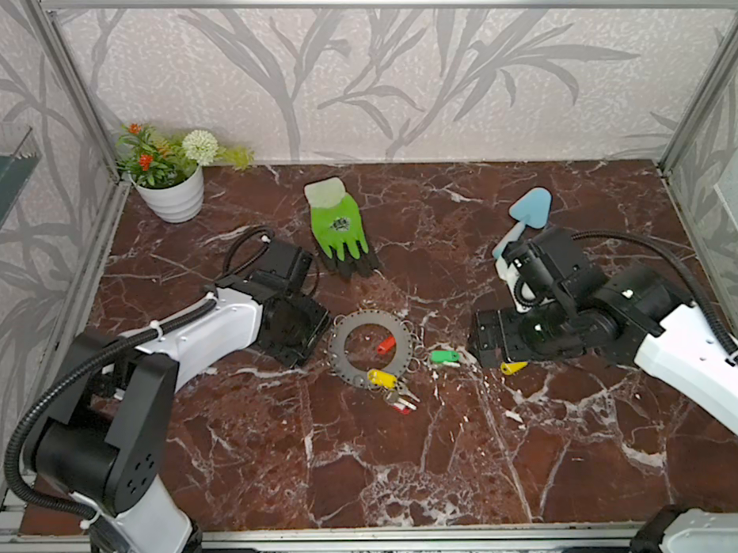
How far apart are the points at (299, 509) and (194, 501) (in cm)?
15.1
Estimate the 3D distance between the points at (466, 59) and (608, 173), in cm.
40.5
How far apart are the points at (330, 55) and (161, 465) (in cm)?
77.5
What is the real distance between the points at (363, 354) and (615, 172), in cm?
67.2
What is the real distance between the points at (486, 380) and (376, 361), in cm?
17.8
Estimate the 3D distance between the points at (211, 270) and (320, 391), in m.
0.311
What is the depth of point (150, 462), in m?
0.486
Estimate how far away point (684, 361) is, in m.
0.488
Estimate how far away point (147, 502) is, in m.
0.552
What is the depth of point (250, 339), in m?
0.657
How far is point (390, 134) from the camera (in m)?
1.216
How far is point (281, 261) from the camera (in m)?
0.759
